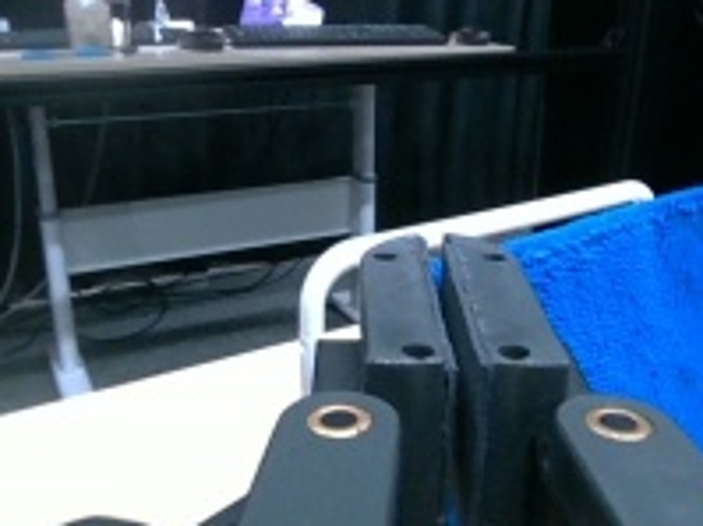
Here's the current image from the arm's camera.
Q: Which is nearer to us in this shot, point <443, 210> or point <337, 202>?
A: Should be point <337, 202>.
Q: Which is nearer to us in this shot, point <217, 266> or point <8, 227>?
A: Should be point <8, 227>.
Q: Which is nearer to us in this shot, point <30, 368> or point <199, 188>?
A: Should be point <30, 368>.
